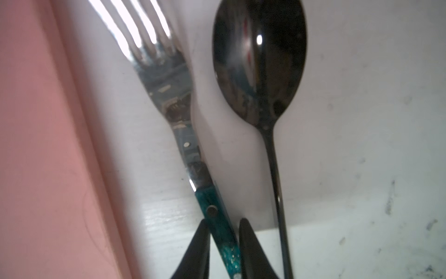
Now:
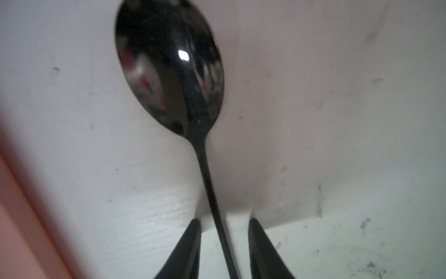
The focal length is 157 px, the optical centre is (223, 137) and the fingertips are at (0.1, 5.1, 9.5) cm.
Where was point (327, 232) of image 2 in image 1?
[392, 231]
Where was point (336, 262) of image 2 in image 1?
[396, 263]
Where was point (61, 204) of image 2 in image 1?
[131, 178]
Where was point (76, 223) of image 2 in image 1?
[141, 200]
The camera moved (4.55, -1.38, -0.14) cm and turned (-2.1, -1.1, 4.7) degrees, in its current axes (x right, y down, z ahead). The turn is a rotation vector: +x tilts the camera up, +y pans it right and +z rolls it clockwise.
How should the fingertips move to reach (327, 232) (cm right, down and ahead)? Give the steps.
Same point in image 1: (392, 231)
Lens distortion: small
Without the rotation = (392, 231) rotated by (2.1, 1.1, -4.7) degrees = (402, 211)
Parallax in x = 402 - 327 = 75 px
Pixels from centre = 402 - 223 = 179 px
Depth = (focal length * move right - pixels from centre * move ahead) / parallax = (157 * 4.55 - 179 * (-0.14)) / 75 = (714.35 - (-25.06)) / 75 = 739.41 / 75 = 9.9 cm
Right of the camera ~ 6.6 cm
Down from the camera ~ 5.6 cm
Offset = (right, down, depth) - fingertips = (6.6, 5.6, 9.9) - (0.1, 5.1, 9.5) = (6.5, 0.5, 0.4) cm
Between the fingers? no
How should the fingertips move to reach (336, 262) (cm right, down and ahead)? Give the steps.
Same point in image 1: (396, 263)
Lens distortion: small
Without the rotation = (396, 263) rotated by (2.1, 1.1, -4.7) degrees = (408, 242)
Parallax in x = 408 - 336 = 72 px
Pixels from centre = 408 - 223 = 185 px
Depth = (focal length * move right - pixels from centre * move ahead) / parallax = (157 * 4.55 - 185 * (-0.14)) / 72 = (714.35 - (-25.9)) / 72 = 740.25 / 72 = 10.3 cm
Right of the camera ~ 7.5 cm
Down from the camera ~ 7.6 cm
Offset = (right, down, depth) - fingertips = (7.5, 7.6, 10.3) - (0.1, 5.1, 9.5) = (7.4, 2.5, 0.8) cm
Between the fingers? no
